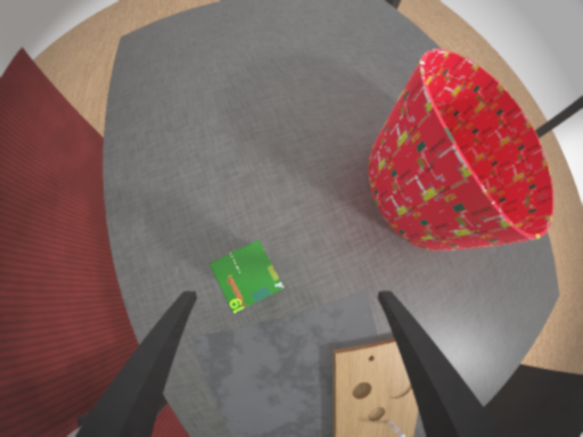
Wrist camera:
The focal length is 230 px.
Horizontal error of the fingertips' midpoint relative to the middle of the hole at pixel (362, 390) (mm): 160
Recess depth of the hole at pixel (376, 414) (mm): 7
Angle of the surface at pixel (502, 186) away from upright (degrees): 5
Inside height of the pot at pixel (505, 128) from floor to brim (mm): 149
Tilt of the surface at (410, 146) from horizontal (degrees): 86
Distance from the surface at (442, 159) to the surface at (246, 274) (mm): 163
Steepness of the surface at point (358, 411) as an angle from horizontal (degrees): 0
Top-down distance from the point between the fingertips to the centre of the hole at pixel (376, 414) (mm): 209
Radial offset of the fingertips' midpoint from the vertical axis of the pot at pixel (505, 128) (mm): 249
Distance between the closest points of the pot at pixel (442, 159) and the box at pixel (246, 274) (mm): 141
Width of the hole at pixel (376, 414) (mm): 24
